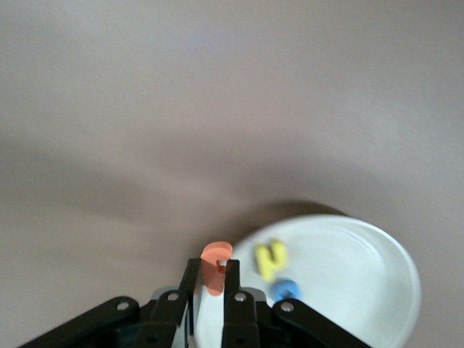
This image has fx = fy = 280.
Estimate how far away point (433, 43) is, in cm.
21.0
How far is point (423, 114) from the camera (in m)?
0.226
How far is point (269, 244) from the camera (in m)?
0.234
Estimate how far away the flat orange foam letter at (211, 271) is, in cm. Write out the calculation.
Real size ~ 2.8 cm
Endpoints: (207, 289), (219, 242)
Size in the image = sqrt((219 - 207)**2 + (289 - 242)**2) = 49 px
Distance = focal length * real size / size in the image = 280 * 2.8 / 49 = 16.0 cm
